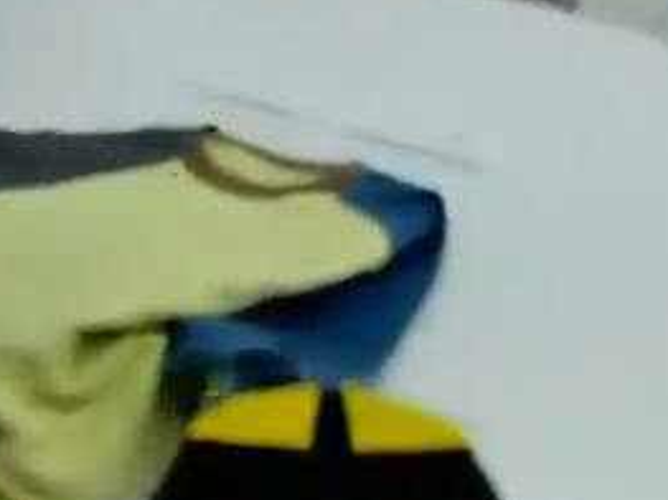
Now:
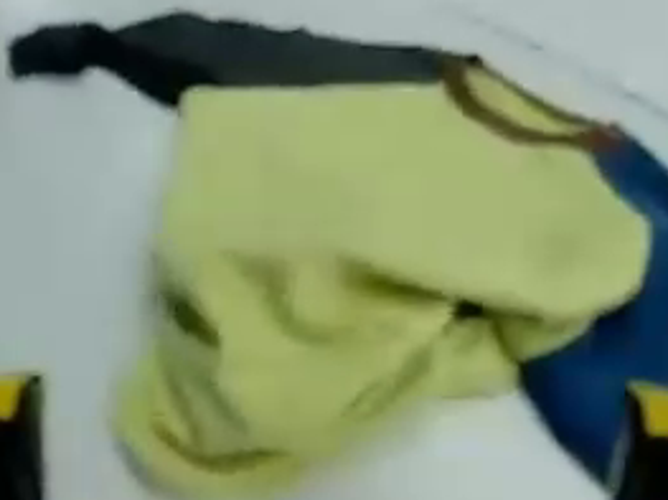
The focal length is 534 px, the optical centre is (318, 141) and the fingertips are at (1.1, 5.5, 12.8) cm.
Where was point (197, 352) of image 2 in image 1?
out of view
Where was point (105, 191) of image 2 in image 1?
out of view
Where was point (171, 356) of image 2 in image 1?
out of view
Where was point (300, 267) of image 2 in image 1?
[56, 348]
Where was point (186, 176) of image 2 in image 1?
out of view
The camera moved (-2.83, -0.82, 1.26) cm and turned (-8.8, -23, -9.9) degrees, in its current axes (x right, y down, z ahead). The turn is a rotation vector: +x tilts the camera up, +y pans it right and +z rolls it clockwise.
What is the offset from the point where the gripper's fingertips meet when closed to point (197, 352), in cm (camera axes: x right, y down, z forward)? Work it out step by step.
Match in image 1: out of view, so can't triangulate
Depth by eye ≈ 20.4 cm
Right of the camera ≈ -5.0 cm
Down from the camera ≈ 8.7 cm
Offset = (right, down, depth) - fingertips = (-5.0, 8.7, 20.4) - (1.1, 5.5, 12.8) = (-6.1, 3.2, 7.6) cm
Between the fingers? no
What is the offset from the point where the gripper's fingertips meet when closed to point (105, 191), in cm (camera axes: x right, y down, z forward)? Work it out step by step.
Match in image 1: out of view, so can't triangulate
Depth by eye ≈ 30.7 cm
Right of the camera ≈ -13.0 cm
Down from the camera ≈ 3.1 cm
Offset = (right, down, depth) - fingertips = (-13.0, 3.1, 30.7) - (1.1, 5.5, 12.8) = (-14.1, -2.4, 17.9) cm
Between the fingers? no
